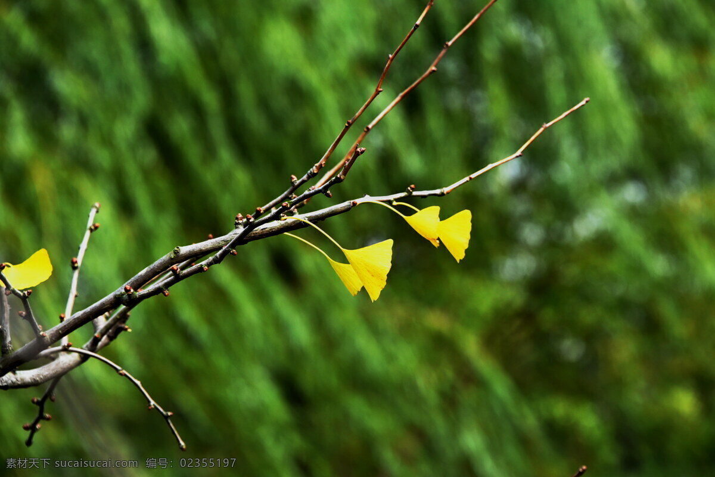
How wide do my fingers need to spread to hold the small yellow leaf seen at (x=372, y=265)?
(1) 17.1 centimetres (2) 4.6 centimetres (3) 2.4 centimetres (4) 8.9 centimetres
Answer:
(2)
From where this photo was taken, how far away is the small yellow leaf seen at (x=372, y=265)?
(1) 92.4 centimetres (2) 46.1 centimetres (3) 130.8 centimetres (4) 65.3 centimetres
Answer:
(1)
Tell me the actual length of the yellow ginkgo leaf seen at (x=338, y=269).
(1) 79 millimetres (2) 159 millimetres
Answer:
(1)
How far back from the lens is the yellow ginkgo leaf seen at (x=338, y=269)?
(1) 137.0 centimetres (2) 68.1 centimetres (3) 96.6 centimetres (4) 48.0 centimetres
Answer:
(3)
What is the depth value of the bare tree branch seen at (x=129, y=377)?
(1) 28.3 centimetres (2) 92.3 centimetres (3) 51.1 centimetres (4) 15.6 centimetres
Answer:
(2)
